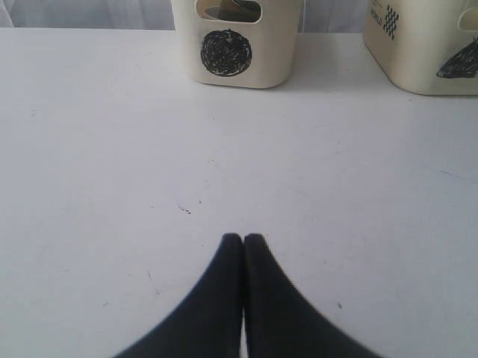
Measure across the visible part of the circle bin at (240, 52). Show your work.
Real span ≈ 14.7 cm
Edge pixels: (181, 44), (294, 44)
Span in pixels = 294 - 181 = 113 px
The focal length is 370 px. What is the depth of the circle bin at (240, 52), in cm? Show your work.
Distance from the camera = focal length · real span / span in pixels = 370 · 14.7 / 113 = 48.1 cm
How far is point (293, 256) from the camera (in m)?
0.290
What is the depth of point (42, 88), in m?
0.501
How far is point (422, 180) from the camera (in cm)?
36.9
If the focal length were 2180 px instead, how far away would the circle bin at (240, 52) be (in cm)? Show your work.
Distance from the camera = focal length · real span / span in pixels = 2180 · 14.7 / 113 = 283.6 cm
